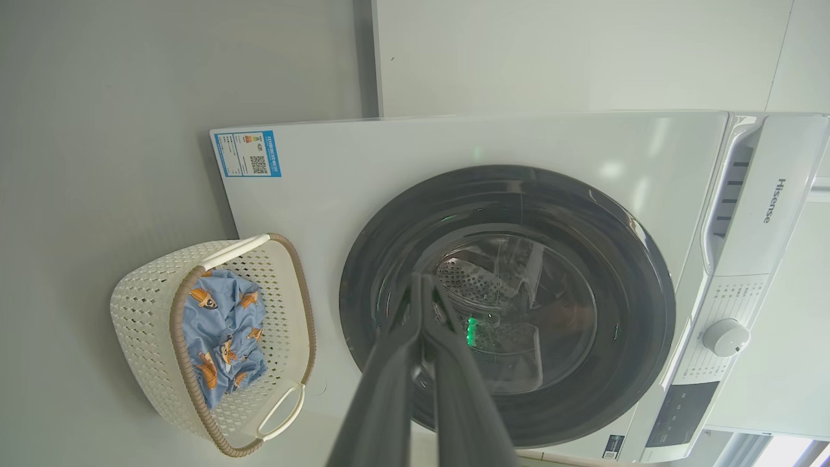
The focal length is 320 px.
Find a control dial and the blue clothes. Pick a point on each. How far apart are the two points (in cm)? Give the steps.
Control dial: at (725, 337), depth ~ 42.7 cm
Blue clothes: at (223, 325), depth ~ 45.3 cm
Gap across the image ~ 71.4 cm
Depth gap = 45.3 - 42.7 = 2.6 cm
Distance = sqrt(gap across the image**2 + depth gap**2) = sqrt(71.4**2 + 2.6**2) = 71.4 cm
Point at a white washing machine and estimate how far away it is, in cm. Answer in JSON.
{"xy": [519, 139], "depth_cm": 38.5}
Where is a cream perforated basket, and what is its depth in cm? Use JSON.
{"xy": [139, 325], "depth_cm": 35.0}
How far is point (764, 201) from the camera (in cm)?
36.7
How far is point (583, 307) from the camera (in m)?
0.466
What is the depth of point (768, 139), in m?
0.339
